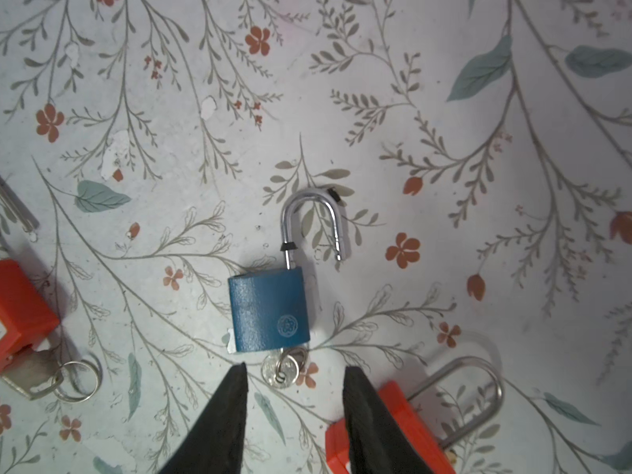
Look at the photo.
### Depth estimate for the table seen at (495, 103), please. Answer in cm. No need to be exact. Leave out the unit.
14

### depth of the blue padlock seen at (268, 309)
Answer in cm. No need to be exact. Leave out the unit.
13

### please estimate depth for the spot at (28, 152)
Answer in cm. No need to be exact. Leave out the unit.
14

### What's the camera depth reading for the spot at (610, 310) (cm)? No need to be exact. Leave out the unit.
14

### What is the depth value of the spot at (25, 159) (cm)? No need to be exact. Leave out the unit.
14

